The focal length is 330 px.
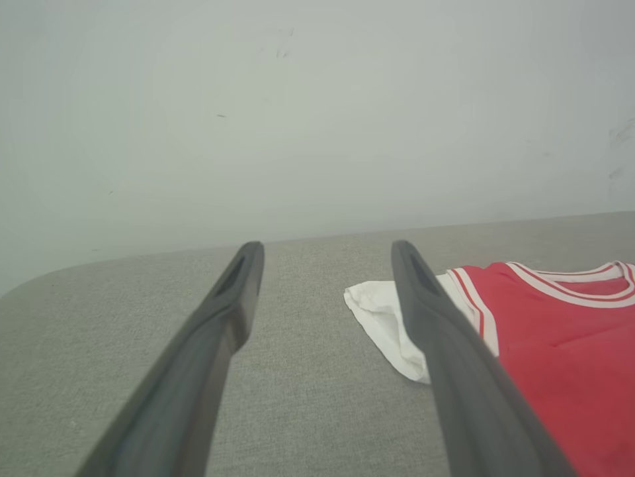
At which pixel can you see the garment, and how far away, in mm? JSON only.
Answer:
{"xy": [611, 351], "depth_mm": 224}

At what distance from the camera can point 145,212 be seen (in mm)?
594

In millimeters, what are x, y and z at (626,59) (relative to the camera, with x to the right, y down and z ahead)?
(609, -353, 562)

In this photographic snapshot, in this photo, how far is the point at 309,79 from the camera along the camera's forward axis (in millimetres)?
523

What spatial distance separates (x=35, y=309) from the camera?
1.213ft

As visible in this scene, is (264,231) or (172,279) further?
(264,231)

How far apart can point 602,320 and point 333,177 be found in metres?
0.44

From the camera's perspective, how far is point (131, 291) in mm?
380

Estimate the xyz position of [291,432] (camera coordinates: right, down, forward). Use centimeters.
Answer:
(-1.8, 13.1, 22.3)

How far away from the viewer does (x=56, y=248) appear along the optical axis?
0.61 meters

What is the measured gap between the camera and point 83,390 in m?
0.26

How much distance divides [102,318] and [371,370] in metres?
0.28

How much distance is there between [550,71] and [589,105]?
128mm

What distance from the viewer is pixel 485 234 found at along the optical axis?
46.1 centimetres

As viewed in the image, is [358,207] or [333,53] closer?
[333,53]

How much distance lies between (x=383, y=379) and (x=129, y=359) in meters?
0.22

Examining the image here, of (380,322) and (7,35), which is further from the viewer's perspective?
(7,35)

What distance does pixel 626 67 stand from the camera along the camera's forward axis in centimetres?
57.0
